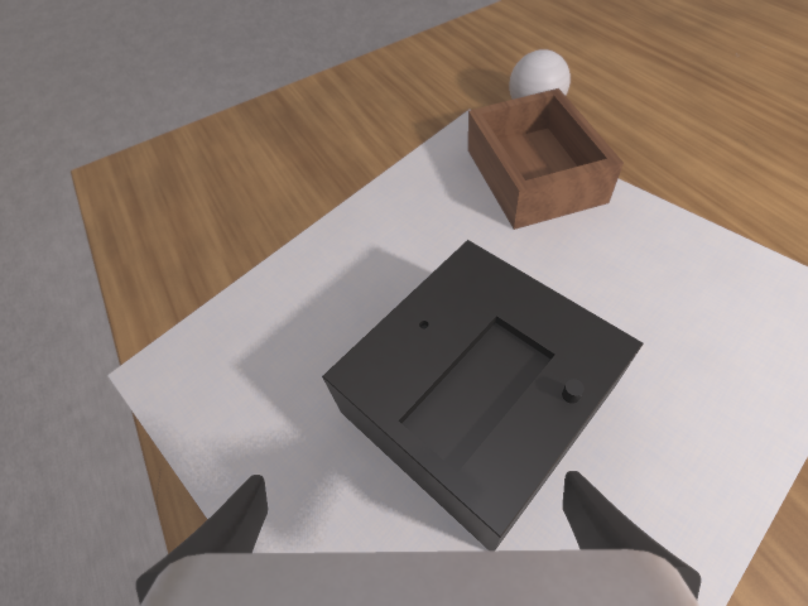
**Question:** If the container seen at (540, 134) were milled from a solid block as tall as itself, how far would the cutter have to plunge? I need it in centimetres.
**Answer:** 2.5

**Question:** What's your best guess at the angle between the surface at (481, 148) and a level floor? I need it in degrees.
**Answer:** 90

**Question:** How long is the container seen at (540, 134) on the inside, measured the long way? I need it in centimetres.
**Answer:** 7.0

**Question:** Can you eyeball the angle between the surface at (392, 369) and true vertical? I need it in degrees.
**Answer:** 90

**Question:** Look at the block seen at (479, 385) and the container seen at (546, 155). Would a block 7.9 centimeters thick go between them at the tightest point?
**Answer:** Nope

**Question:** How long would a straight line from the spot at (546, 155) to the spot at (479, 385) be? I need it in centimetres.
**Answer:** 19.3

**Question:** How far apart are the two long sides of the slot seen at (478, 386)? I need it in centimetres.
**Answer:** 3.0

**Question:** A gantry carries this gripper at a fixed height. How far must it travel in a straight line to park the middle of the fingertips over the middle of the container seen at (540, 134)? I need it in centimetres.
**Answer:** 23.3

